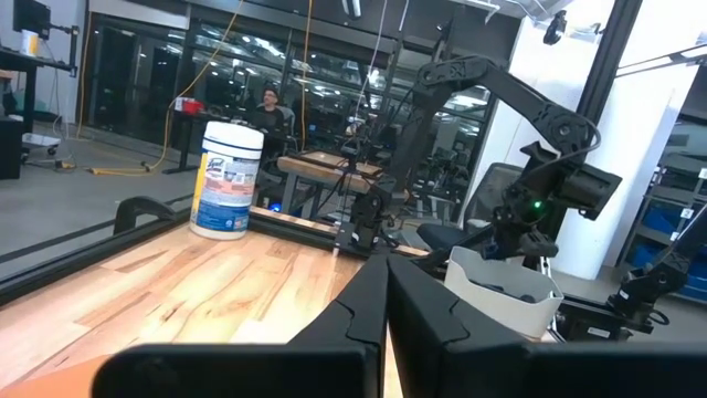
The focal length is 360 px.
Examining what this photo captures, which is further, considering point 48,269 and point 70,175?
point 70,175

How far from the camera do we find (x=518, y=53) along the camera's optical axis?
4.482 meters

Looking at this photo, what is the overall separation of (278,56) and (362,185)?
11.238ft

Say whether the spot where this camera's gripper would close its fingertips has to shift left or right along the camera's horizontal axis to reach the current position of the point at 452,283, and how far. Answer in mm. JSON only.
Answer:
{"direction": "right", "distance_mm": 165}

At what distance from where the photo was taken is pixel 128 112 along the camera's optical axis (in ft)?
15.783

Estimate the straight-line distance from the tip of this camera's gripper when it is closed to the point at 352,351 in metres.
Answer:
0.075

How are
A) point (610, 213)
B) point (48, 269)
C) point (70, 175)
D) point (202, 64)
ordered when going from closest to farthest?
point (48, 269) → point (70, 175) → point (610, 213) → point (202, 64)

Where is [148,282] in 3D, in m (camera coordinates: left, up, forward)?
(0.280, -0.108, 0.480)

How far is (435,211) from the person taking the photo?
3124mm

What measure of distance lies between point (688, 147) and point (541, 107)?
16.064 ft

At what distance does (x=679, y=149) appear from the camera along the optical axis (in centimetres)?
401.1

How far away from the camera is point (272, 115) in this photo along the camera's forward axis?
4269 millimetres

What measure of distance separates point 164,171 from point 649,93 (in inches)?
220.12

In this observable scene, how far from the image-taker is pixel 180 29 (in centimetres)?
472.4

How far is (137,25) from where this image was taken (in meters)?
4.705

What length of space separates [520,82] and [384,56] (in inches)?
177.81

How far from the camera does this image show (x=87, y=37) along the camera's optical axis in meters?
4.653

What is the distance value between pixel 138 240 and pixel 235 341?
298 mm

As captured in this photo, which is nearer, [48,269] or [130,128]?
[48,269]

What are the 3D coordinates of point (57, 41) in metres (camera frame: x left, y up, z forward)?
(3.044, 1.647, 3.619)

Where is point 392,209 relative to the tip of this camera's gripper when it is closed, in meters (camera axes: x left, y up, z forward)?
(-0.067, 0.005, 0.643)

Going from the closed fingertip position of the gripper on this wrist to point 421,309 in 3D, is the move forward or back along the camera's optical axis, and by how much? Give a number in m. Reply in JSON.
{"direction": "back", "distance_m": 0.039}

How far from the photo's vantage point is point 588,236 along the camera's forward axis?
4.160 metres

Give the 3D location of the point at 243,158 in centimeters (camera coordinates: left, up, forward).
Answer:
(20.7, 8.1, 65.9)

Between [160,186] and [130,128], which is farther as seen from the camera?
[130,128]

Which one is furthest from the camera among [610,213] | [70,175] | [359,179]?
[610,213]

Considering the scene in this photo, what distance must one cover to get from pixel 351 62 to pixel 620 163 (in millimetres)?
3382
